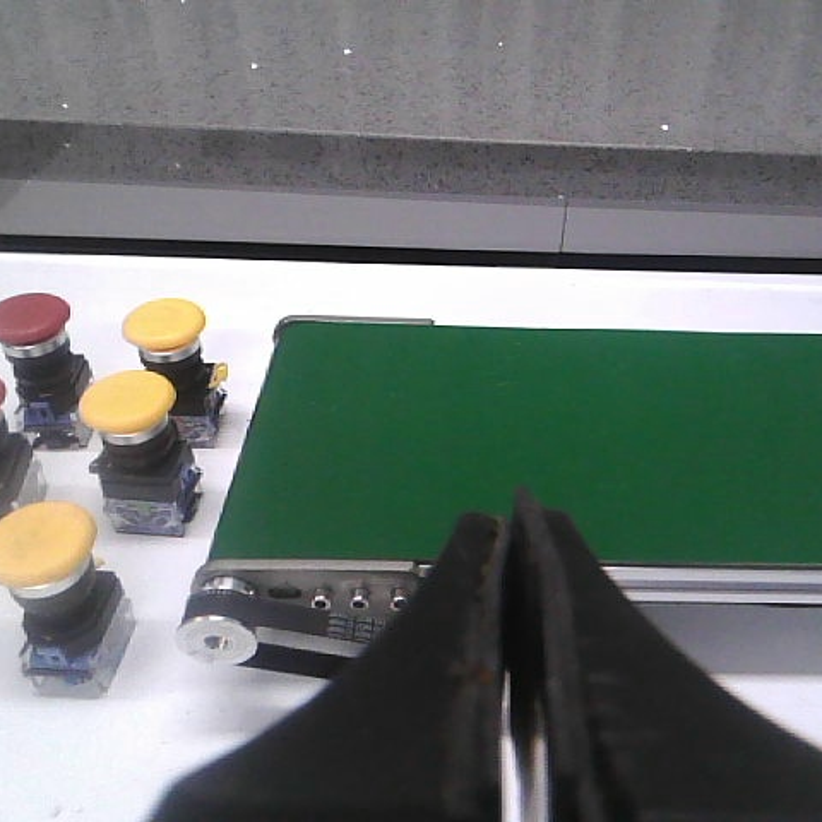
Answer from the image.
> how far is the red button near column 24, row 317 away from the gripper tips
Use centimetres.
37.4
> Robot self-check: advance 30 centimeters in gripper direction; still short of the yellow button near column 36, row 547? Answer yes or no.
No.
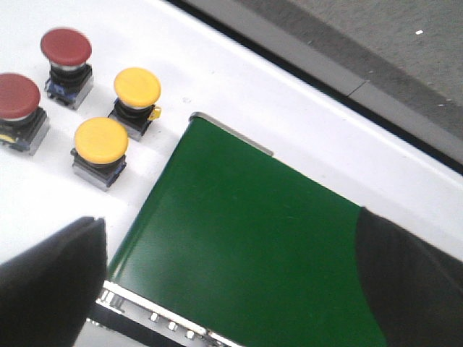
> how far is the yellow button near column 100, row 137 away from the gripper tips
Use centimetres.
18.9
> Robot self-check: advance 34 centimeters in gripper direction; still short of the red button near column 65, row 46? Answer yes or no.
No.
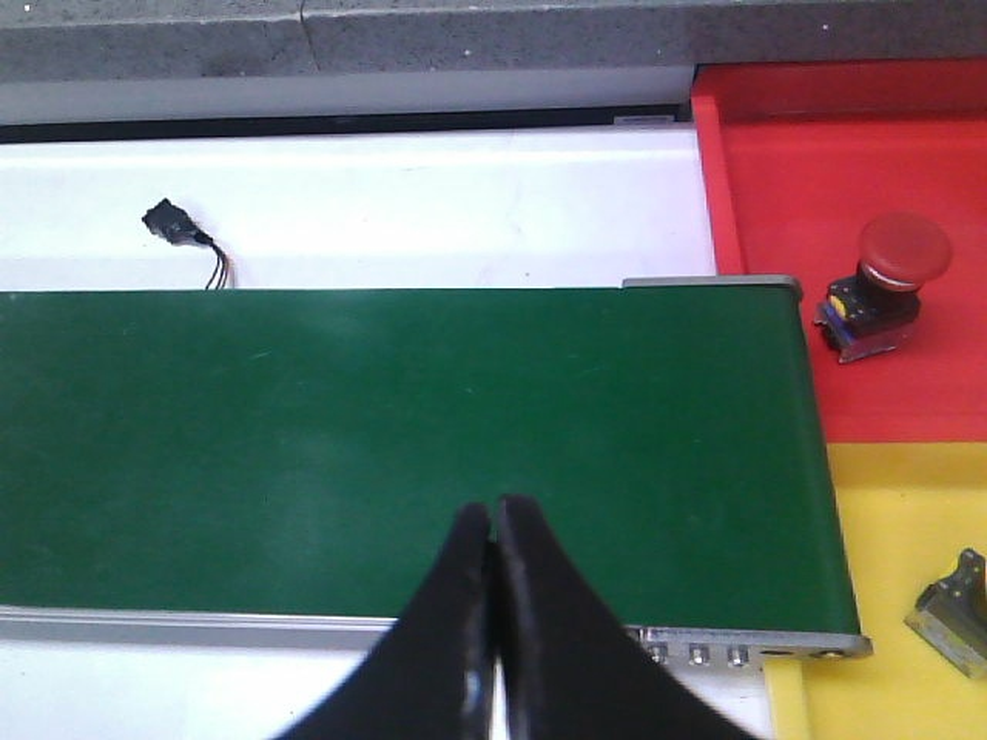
> how far is the red tray near column 818, row 150 away from the gripper tips
Use centimetres.
41.5
> Robot self-check: advance 30 centimeters in gripper direction; still short of the yellow tray near column 913, row 500? Answer yes or no.
No.
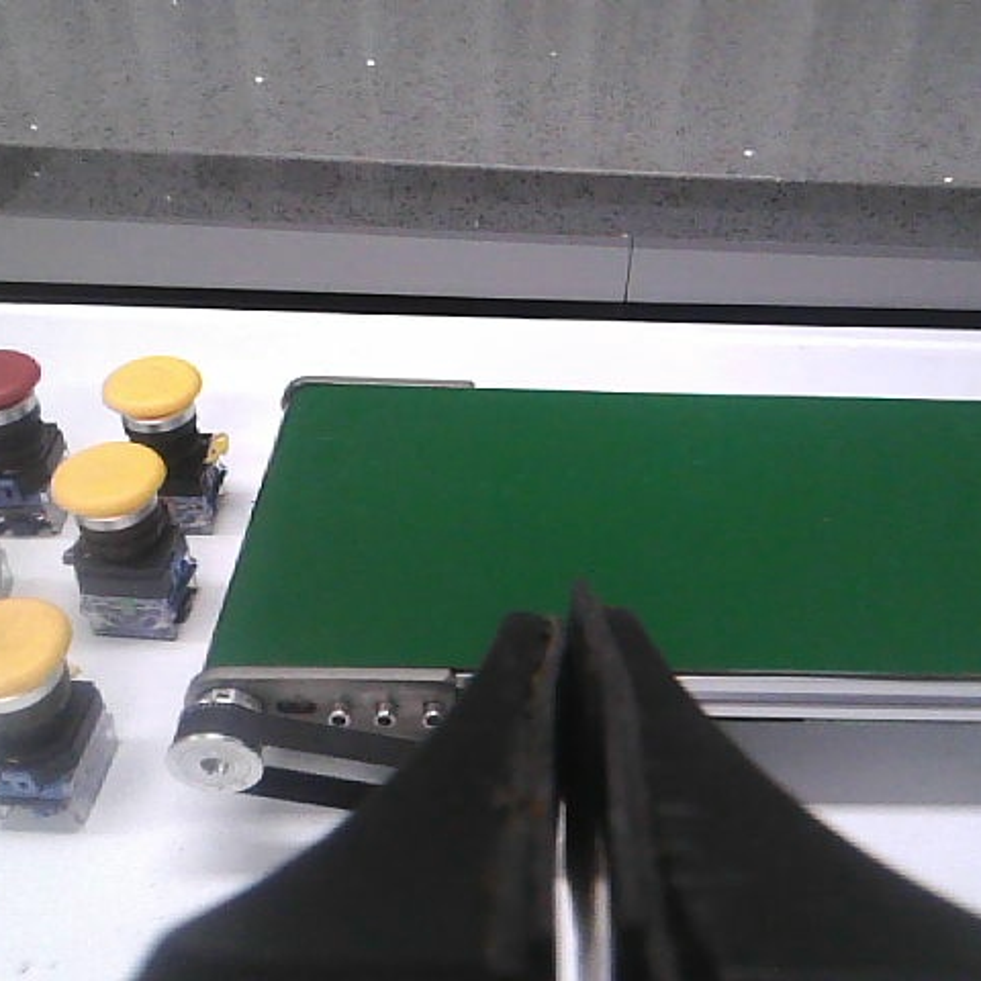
> how far is the yellow button near column 1, row 648 away from the gripper tips
Use centimetres.
25.8
